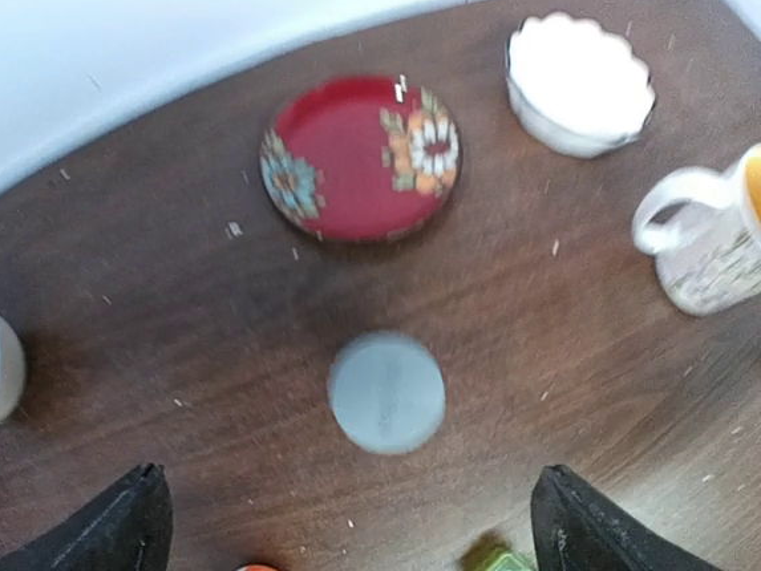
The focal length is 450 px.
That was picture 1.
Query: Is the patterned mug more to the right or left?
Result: right
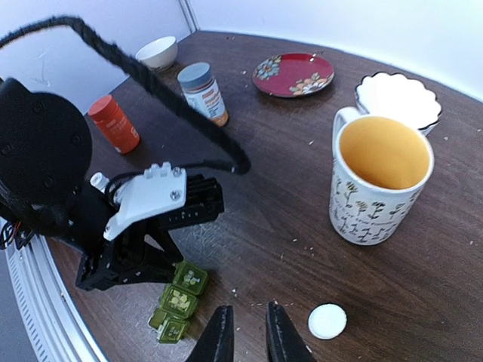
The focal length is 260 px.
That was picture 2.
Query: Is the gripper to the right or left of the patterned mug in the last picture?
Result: left
